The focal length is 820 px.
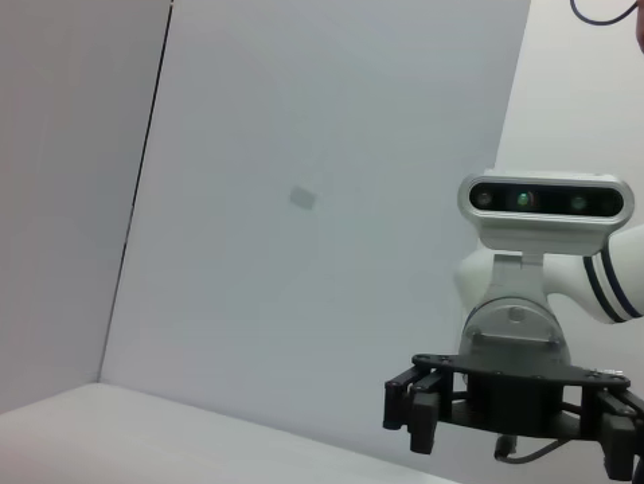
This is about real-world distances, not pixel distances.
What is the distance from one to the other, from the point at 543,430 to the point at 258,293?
566mm

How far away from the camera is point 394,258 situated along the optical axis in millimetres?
917

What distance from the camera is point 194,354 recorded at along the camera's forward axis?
0.957m

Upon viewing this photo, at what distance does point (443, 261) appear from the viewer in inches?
35.74

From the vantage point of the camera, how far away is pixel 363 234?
3.026 ft

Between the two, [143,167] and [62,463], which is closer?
[62,463]

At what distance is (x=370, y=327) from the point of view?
0.922 metres

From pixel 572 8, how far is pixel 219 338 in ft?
2.910

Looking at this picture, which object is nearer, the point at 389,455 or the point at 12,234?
the point at 12,234

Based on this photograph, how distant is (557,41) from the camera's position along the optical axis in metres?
1.431

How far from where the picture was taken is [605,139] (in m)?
1.420

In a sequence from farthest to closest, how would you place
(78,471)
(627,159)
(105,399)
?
(627,159)
(105,399)
(78,471)

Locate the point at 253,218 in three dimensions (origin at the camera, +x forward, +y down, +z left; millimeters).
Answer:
(945, -27, 79)

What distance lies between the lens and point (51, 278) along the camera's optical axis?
32.35 inches

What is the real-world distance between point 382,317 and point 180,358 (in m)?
0.243

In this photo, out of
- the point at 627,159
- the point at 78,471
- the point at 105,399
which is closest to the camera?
the point at 78,471

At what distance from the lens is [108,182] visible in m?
0.896

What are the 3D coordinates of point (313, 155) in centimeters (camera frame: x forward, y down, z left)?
(93.1, -9.9, 0.9)

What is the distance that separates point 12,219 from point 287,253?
31.5cm

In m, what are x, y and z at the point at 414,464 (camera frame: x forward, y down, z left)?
(0.905, 0.245, -0.102)

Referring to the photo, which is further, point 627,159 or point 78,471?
point 627,159

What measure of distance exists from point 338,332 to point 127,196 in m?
0.291

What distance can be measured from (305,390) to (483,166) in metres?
0.321
